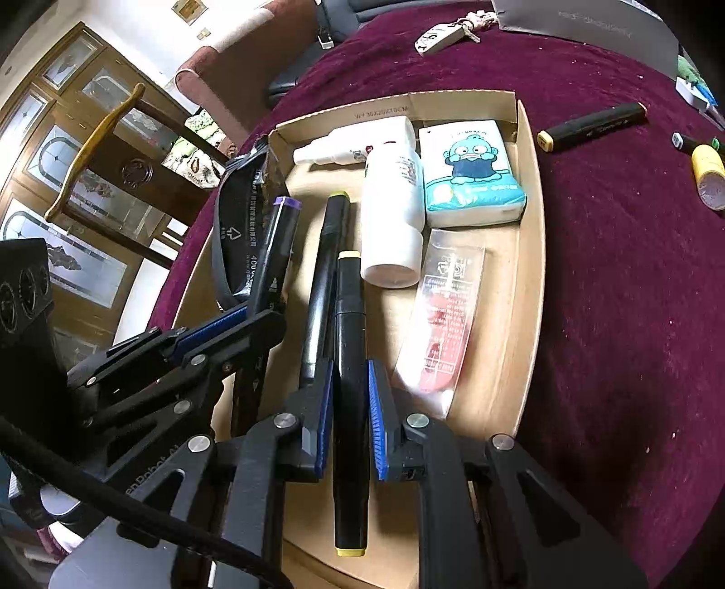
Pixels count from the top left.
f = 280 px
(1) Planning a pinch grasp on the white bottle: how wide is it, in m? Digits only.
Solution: 0.033
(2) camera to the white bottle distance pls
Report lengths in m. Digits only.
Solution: 0.128
